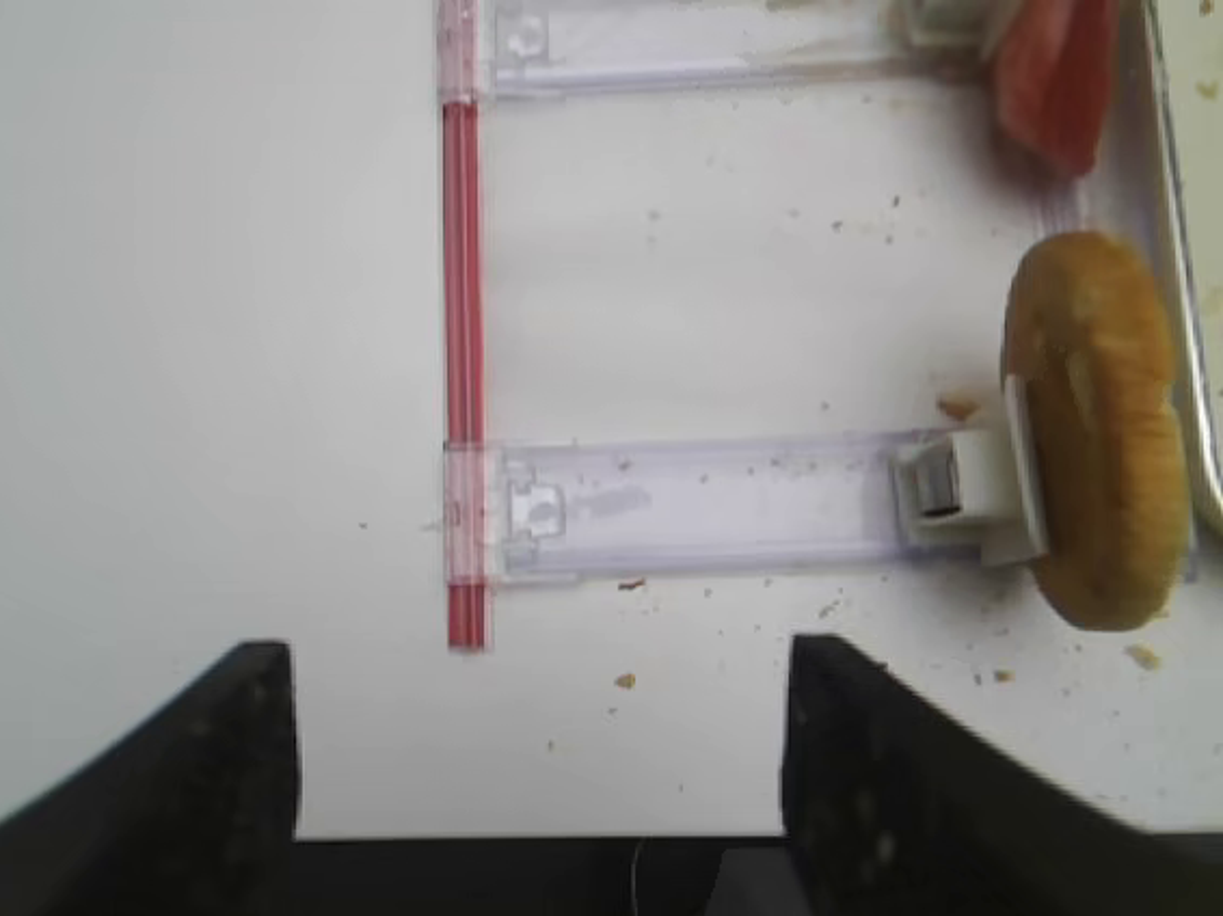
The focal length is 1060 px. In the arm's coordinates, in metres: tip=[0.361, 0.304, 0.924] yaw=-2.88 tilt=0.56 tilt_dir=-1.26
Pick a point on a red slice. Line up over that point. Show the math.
Red slice: at (1053, 65)
Going straight down, the gripper lands at: (552, 688)
Gap right in the picture ≈ 0.121 m
Gap up in the picture ≈ 0.146 m
Picture right, in the arm's axes = (cos(yaw), sin(yaw)) = (cos(-2.88), sin(-2.88)) = (-0.966, -0.259)
Picture up, in the arm's axes = (-sin(yaw), cos(yaw)) = (0.259, -0.966)
Move = gap right × picture right + gap up × picture up = 0.121 × (-0.966, -0.259) + 0.146 × (0.259, -0.966) = (-0.079, -0.172) m
Goal = tip + move = (0.361, 0.304) + (-0.079, -0.172) = (0.282, 0.132) m
Distance to move = √((-0.079)² + (-0.172)²) = 0.189 m
Already lined up (within 0.02 m)? 0.189 ≥ 0.02, so no
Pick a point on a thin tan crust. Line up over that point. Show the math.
Thin tan crust: at (1085, 335)
Going straight down, the gripper lands at: (552, 688)
Gap right in the picture ≈ 0.104 m
Gap up in the picture ≈ 0.067 m
Picture right, in the arm's axes = (cos(yaw), sin(yaw)) = (cos(-2.88), sin(-2.88)) = (-0.966, -0.259)
Picture up, in the arm's axes = (-sin(yaw), cos(yaw)) = (0.259, -0.966)
Move = gap right × picture right + gap up × picture up = 0.104 × (-0.966, -0.259) + 0.067 × (0.259, -0.966) = (-0.083, -0.092) m
Goal = tip + move = (0.361, 0.304) + (-0.083, -0.092) = (0.278, 0.212) m
Distance to move = √((-0.083)² + (-0.092)²) = 0.124 m
Already lined up (within 0.02 m)? 0.124 ≥ 0.02, so no
